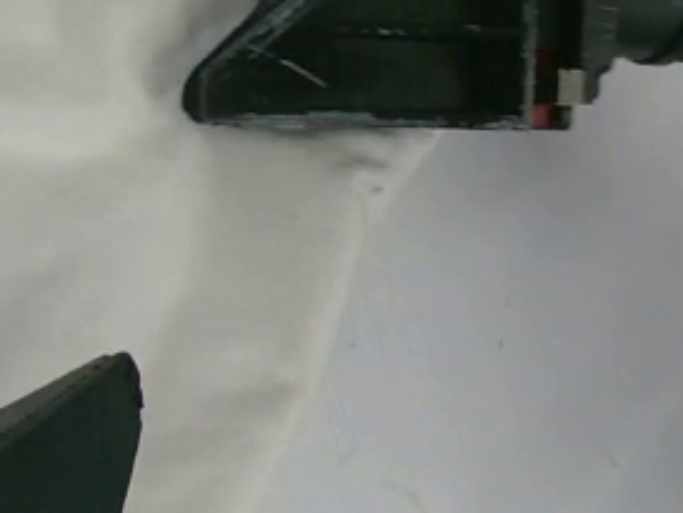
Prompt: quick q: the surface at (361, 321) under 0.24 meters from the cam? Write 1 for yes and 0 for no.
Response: 0

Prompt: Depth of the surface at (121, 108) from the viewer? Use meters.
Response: 0.272 meters from the camera.

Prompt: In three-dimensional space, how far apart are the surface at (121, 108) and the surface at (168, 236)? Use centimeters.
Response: That's roughly 3.7 centimeters.

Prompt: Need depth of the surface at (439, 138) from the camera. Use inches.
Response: 14.0 inches or so.

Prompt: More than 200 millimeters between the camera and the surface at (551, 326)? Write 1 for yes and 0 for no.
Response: 1

